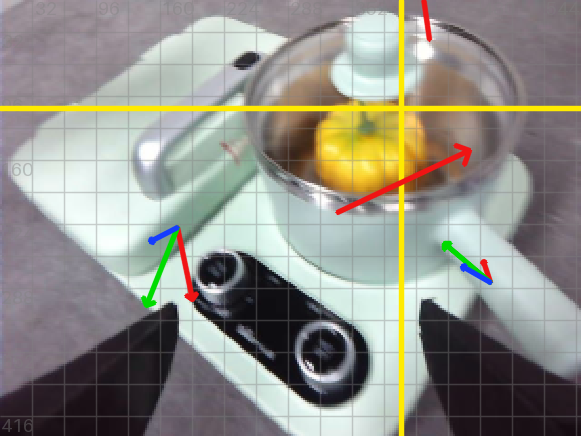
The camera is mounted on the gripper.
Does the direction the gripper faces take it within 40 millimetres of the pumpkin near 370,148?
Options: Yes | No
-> No
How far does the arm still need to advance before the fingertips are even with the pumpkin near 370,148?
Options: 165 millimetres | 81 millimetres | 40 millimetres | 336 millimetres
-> 165 millimetres
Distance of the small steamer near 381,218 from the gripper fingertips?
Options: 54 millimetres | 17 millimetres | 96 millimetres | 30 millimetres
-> 96 millimetres
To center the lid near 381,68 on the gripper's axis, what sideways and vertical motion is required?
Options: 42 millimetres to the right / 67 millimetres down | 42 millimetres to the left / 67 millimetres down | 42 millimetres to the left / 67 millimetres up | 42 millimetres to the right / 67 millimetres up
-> 42 millimetres to the right / 67 millimetres up
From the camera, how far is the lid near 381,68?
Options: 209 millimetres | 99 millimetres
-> 209 millimetres
